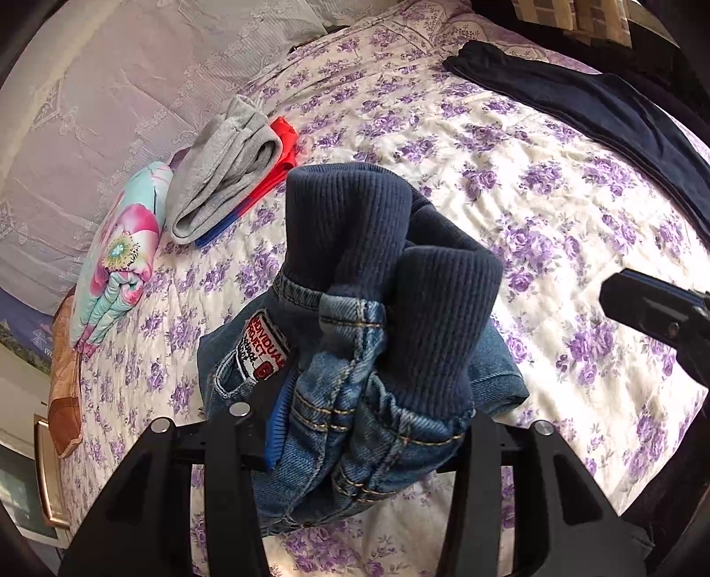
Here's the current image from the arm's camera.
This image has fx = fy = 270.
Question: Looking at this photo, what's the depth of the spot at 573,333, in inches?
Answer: 5.7 in

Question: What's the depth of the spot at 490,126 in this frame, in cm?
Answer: 27.2 cm

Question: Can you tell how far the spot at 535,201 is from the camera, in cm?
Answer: 20.3 cm

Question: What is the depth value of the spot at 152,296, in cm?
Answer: 39.1 cm

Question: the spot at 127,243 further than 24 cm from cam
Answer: yes

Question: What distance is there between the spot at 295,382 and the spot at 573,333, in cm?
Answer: 18.5 cm

